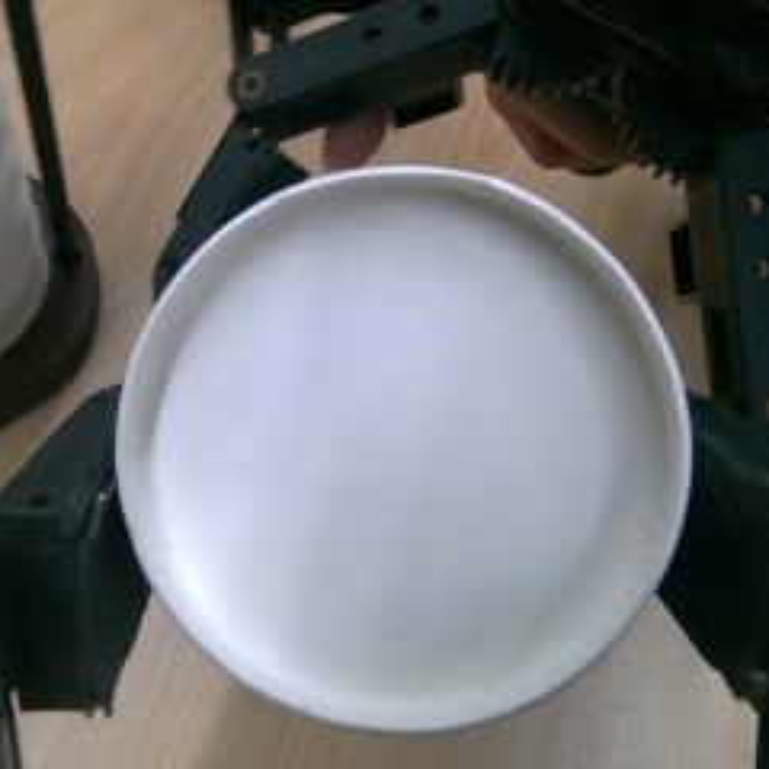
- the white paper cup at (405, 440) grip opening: 57 millimetres.
